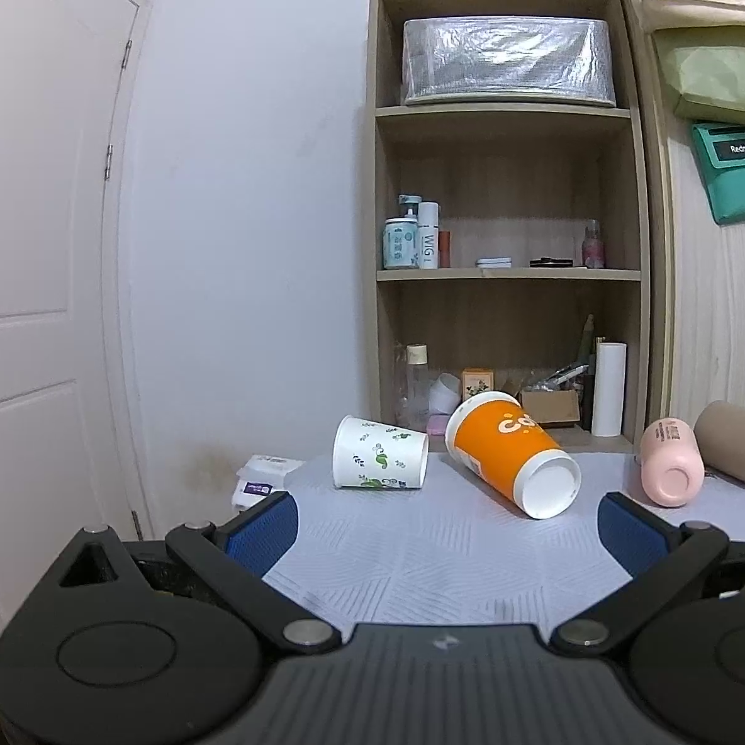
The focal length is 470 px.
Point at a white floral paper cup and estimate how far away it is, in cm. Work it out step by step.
Location: (378, 462)
Edge pixels: (332, 451), (427, 460)
Apparent size = √((427 - 332)² + (460 - 451)²) = 95 px
Physical size ≈ 9.0 cm
Depth = focal length · physical size / apparent size = 470 · 9.0 / 95 = 44.5 cm
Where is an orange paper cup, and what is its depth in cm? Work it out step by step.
Location: (509, 453)
Edge pixels: (490, 487), (539, 424)
Apparent size = √((539 - 490)² + (487 - 424)²) = 80 px
Physical size ≈ 7.3 cm
Depth = focal length · physical size / apparent size = 470 · 7.3 / 80 = 42.9 cm
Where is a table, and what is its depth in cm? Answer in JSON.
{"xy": [436, 552], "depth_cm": 34.1}
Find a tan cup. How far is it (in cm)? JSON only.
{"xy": [743, 443], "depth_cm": 41.8}
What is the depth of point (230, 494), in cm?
131.1
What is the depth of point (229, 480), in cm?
130.1
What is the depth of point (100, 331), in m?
1.084
